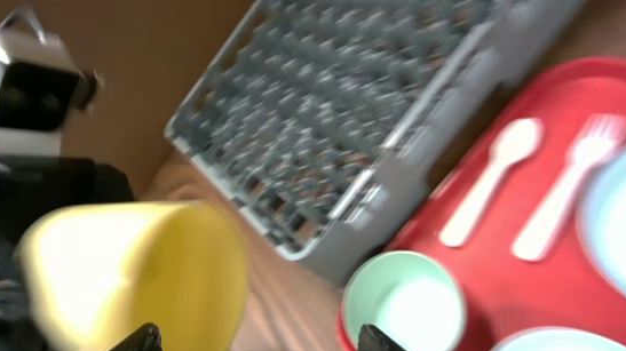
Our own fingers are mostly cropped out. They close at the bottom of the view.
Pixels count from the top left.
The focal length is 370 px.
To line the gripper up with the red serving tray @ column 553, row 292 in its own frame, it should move 26.6 centimeters right and 14.0 centimeters down.
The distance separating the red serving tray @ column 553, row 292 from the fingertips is 36.2 centimeters.
